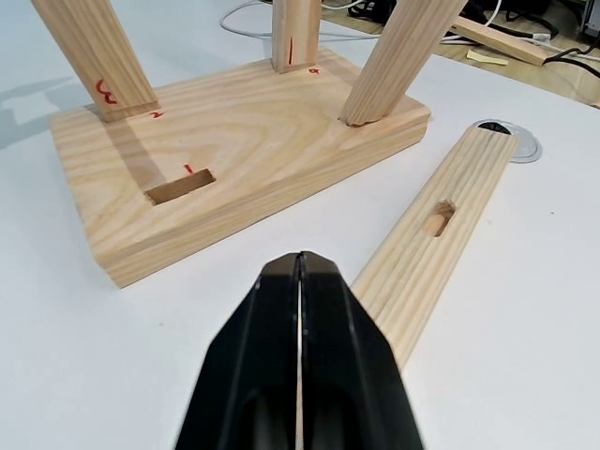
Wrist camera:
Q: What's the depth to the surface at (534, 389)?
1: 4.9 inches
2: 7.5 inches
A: 1
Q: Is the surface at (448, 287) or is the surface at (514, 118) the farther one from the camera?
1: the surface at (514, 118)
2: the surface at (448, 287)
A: 1
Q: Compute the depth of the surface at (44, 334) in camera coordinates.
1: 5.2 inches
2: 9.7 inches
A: 1
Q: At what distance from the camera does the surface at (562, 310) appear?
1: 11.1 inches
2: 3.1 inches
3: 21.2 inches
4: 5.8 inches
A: 4
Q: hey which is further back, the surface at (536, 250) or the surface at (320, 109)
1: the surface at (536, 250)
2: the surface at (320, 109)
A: 2
